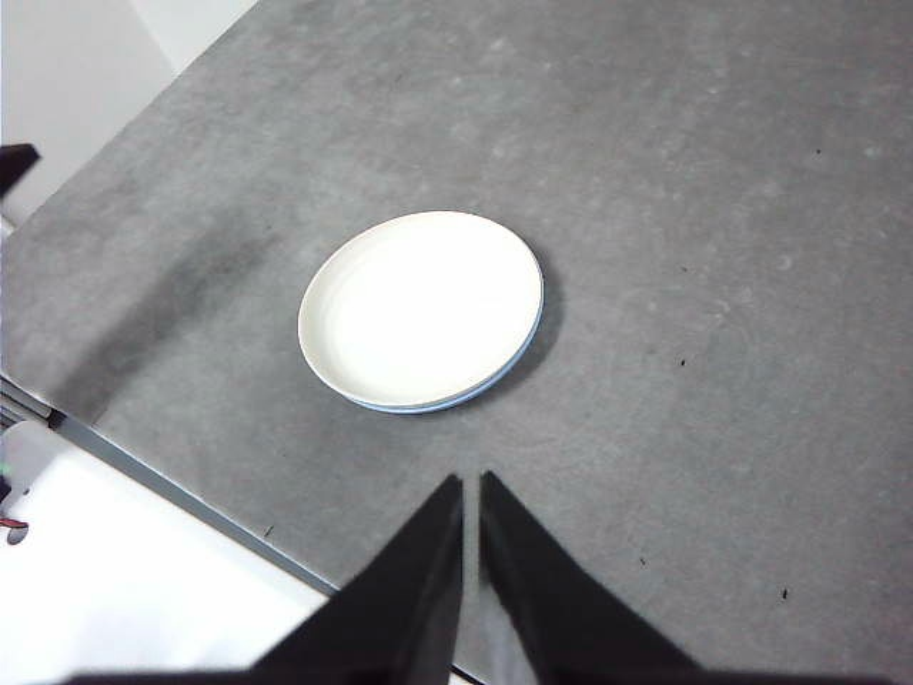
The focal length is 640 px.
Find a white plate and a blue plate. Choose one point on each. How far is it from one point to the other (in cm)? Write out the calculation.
White plate: at (420, 307), depth: about 54.8 cm
Blue plate: at (492, 374), depth: about 47.6 cm
Offset in the image plane: about 8.0 cm
Depth offset = 54.8 - 47.6 = 7.2 cm
Straight-line distance = sqrt(offset in the image plane^2 + depth offset^2) = sqrt(8.0^2 + 7.2^2) = 10.8 cm
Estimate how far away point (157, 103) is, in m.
0.841
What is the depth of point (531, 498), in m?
0.443
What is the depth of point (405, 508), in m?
0.462
